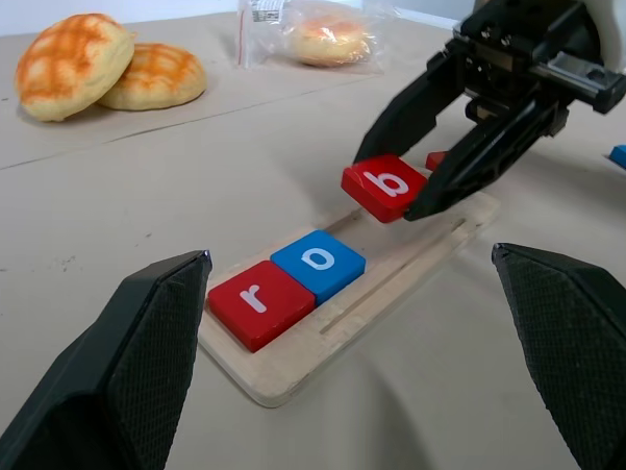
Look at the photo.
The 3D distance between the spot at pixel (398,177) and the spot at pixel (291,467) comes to 12.6 cm.
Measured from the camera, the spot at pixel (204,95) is 39.0 cm away.
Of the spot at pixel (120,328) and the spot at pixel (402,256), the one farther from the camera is the spot at pixel (402,256).
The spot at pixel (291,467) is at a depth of 12.4 cm.
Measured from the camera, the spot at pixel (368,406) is 14.2 cm away.
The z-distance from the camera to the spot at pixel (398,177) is 18.9 cm.
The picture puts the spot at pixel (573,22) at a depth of 16.0 cm.
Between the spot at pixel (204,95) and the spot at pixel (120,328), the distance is 36.5 cm.
